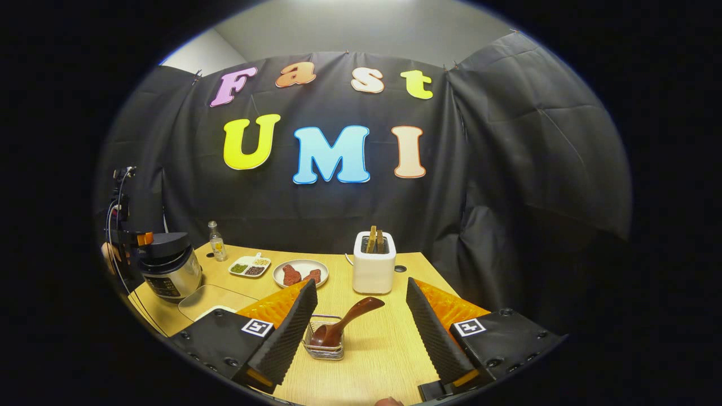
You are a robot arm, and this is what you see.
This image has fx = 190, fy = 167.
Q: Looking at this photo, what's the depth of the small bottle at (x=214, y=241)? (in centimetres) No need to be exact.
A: About 55 cm
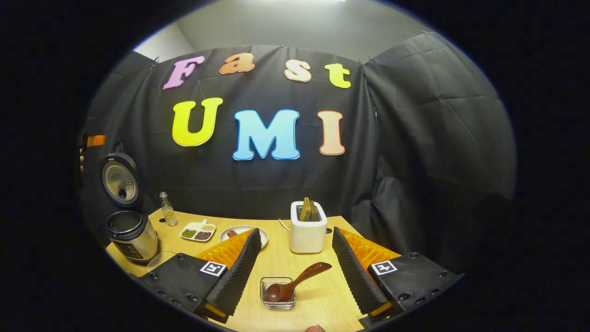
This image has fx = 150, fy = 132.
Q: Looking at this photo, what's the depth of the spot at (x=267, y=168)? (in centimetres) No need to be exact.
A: About 78 cm
